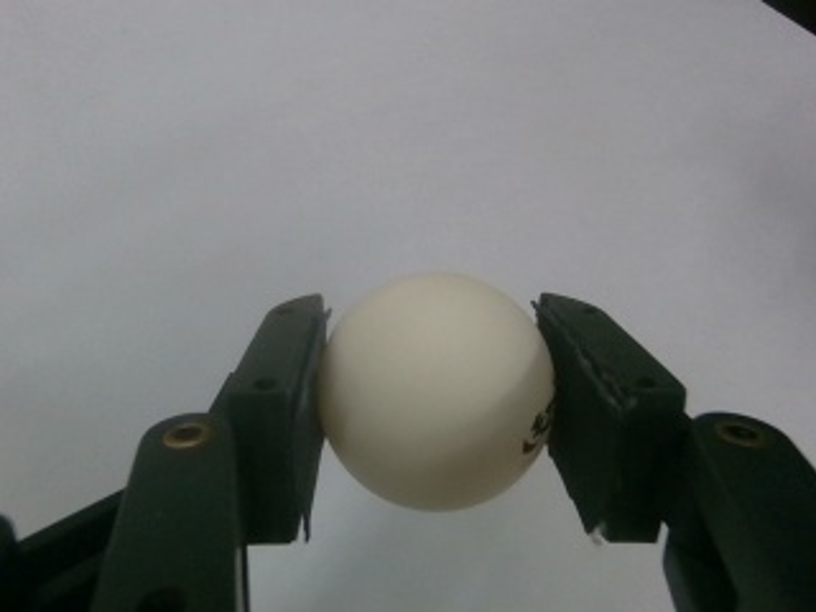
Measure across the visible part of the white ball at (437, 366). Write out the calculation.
Actual size ~ 3.4 cm
Endpoints: (437, 274), (437, 511)
Size in the image = 511 - 274 = 237 px
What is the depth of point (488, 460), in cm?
7.3
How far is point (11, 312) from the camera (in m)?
0.21
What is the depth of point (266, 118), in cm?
27.4
